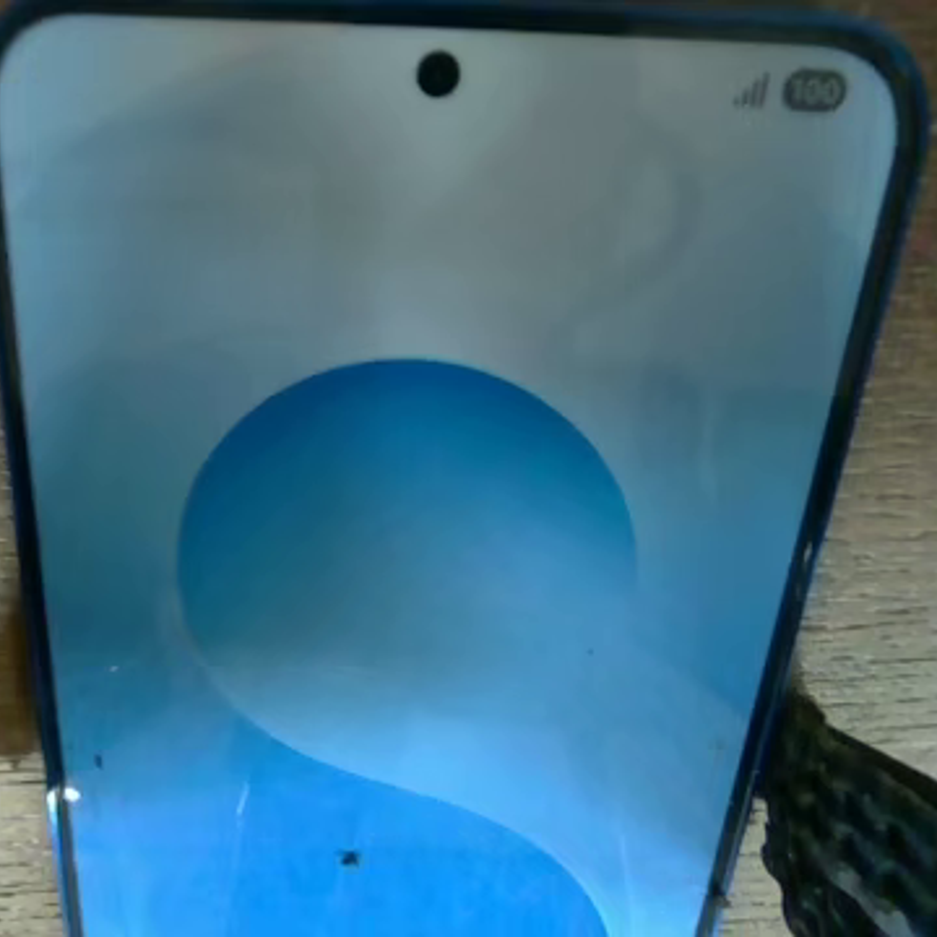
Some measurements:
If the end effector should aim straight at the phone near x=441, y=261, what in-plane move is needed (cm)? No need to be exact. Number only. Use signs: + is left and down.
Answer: -1, -6
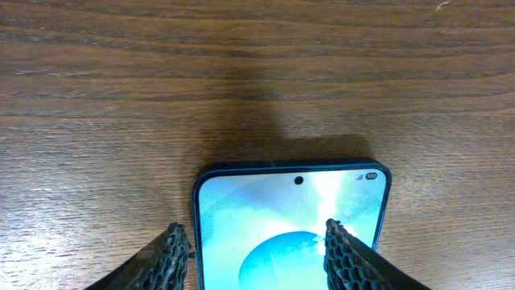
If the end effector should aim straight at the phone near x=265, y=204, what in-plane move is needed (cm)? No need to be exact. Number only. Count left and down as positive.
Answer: +0, -1
